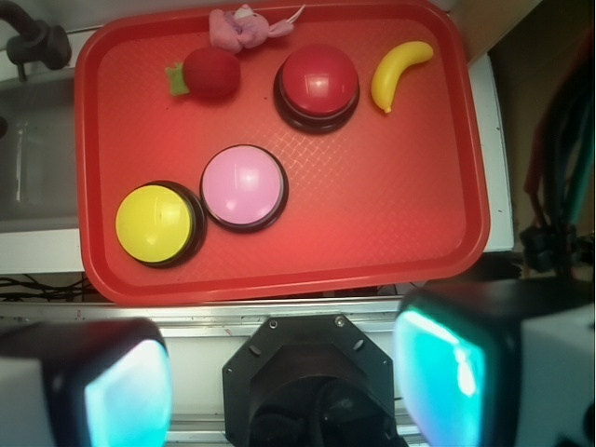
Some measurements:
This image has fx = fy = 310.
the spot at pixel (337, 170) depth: 31.0 centimetres.
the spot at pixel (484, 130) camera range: 32.0 centimetres.
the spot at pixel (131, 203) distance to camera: 27.8 centimetres.
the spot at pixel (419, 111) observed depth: 31.6 centimetres.
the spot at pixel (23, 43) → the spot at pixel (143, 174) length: 18.0 centimetres.
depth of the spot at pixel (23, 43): 27.0 centimetres.
